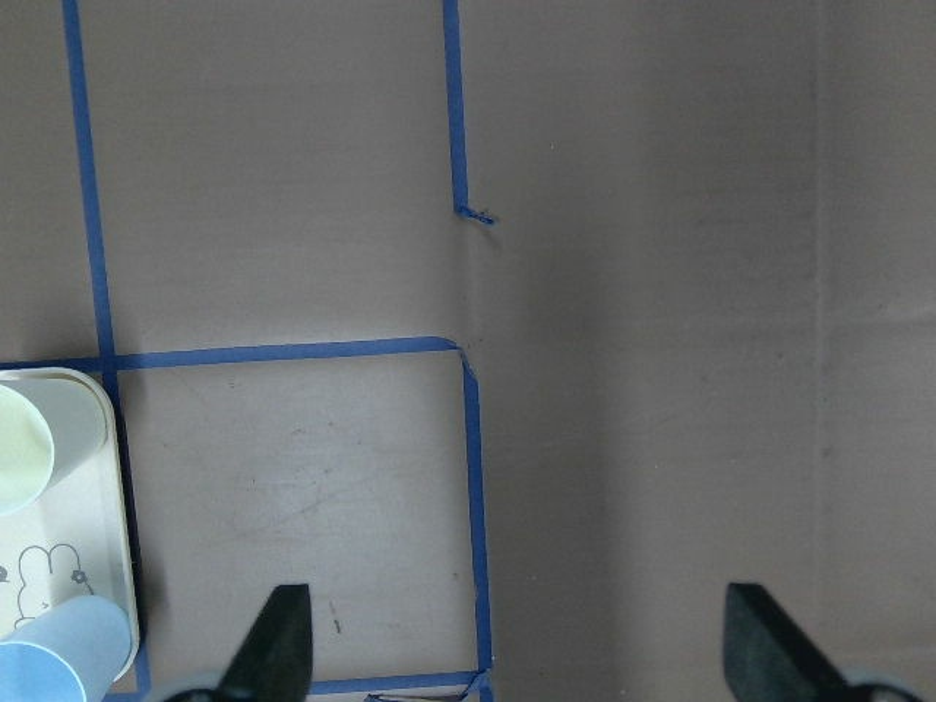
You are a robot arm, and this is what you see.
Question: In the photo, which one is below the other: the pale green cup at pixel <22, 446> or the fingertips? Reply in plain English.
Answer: In the photo, the fingertips are below the pale green cup at pixel <22, 446>.

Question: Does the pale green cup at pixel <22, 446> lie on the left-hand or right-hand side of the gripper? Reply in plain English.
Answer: The lateral correction needed for the pale green cup at pixel <22, 446> is to the left.

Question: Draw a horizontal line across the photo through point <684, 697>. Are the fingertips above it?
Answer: Yes.

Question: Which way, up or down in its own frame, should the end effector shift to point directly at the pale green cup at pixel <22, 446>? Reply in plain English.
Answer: To aim directly at the pale green cup at pixel <22, 446>, the end effector must shift, in its own frame, down.

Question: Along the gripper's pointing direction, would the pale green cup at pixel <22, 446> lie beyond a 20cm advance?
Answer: yes

